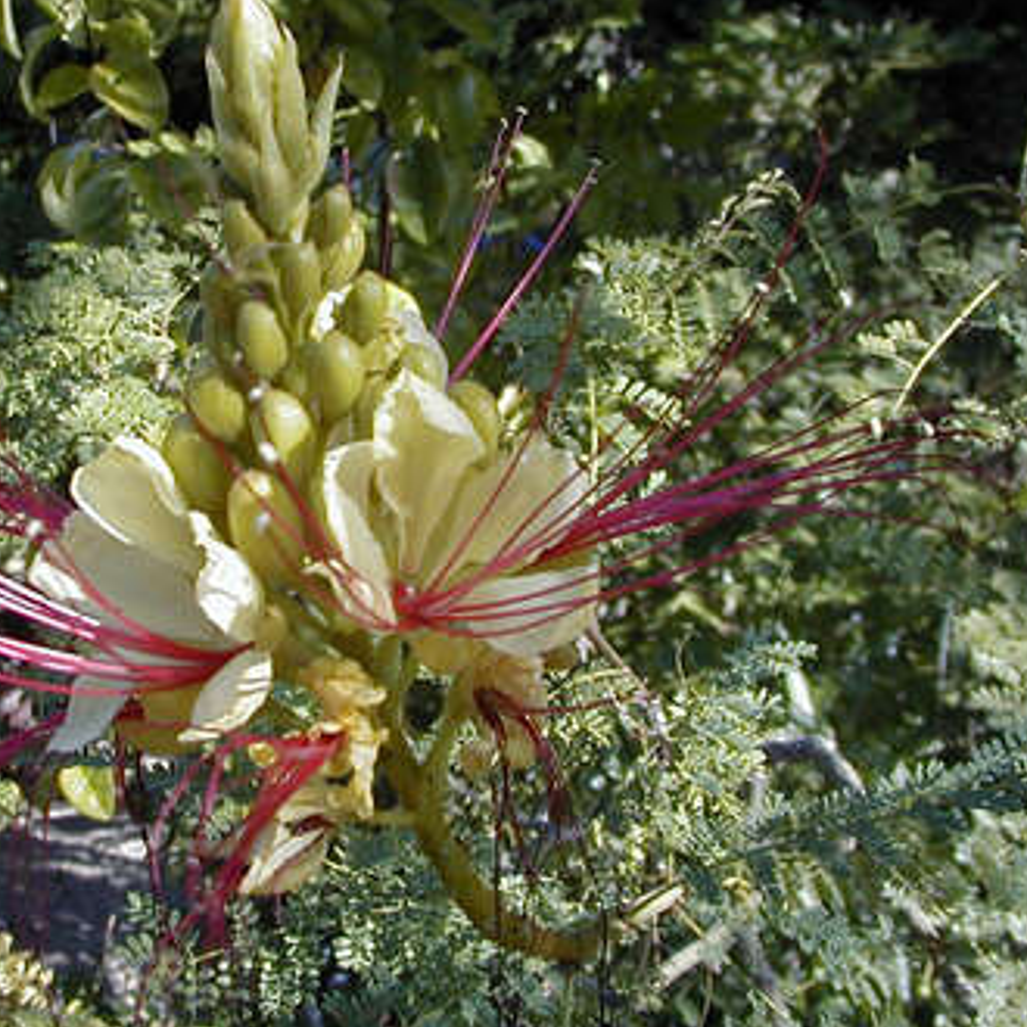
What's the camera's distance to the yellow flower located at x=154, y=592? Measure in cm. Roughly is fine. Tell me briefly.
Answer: The camera sees the yellow flower located at x=154, y=592 at a depth of 28cm.
